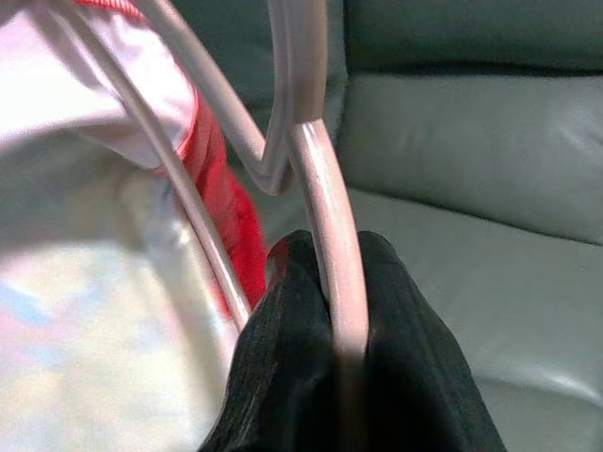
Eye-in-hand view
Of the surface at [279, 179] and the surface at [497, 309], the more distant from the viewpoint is the surface at [497, 309].
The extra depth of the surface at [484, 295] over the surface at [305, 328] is 0.457 meters.
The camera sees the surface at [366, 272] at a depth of 0.071 meters.
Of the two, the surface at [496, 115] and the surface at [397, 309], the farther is the surface at [496, 115].
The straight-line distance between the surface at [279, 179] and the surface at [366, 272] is 0.027 meters.
